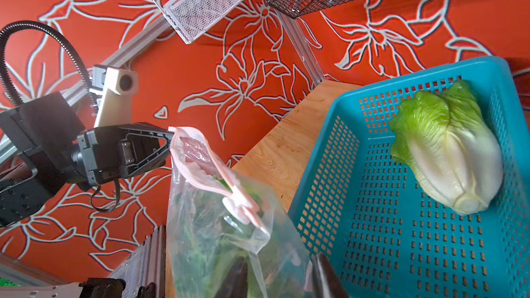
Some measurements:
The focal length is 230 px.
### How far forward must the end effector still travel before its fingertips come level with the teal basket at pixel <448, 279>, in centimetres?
11.0 centimetres

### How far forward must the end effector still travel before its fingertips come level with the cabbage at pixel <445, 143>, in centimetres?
19.8 centimetres

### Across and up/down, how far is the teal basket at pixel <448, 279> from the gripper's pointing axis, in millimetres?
right: 195 millimetres, down: 172 millimetres

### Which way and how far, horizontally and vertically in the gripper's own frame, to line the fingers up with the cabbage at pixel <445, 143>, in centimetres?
right: 20.9 centimetres, down: 4.9 centimetres

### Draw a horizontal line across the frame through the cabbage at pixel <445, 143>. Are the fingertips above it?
no

